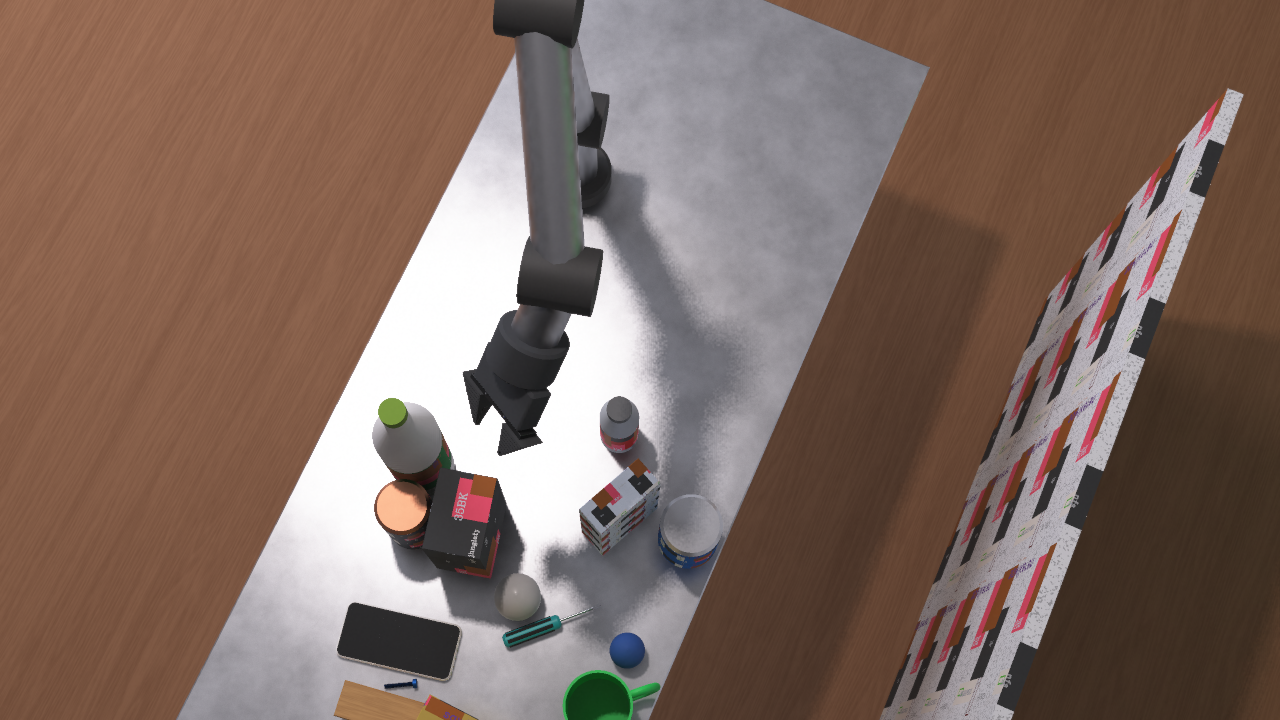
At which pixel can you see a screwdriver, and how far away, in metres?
[536,629], 1.932 metres

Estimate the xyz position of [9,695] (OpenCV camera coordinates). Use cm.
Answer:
(-100.0, 53.2, 254.0)

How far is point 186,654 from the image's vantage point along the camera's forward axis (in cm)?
256.1

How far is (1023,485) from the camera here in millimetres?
2151

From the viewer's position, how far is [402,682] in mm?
1924

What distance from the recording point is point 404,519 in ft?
6.101

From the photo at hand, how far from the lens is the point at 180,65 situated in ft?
9.279

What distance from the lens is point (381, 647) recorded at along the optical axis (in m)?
1.933

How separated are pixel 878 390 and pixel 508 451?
121.0 centimetres

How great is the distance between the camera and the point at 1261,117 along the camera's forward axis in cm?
283.3

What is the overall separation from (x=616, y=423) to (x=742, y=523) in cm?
78.6

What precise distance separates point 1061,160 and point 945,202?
0.222 m

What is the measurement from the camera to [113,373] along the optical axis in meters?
2.680

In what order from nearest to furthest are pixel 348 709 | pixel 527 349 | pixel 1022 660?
pixel 527 349 < pixel 1022 660 < pixel 348 709

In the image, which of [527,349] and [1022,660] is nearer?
[527,349]

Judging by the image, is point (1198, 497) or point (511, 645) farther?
point (1198, 497)

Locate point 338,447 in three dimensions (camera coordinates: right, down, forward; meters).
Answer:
(-0.377, 0.109, 2.005)

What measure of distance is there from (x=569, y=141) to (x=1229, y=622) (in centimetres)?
165.5
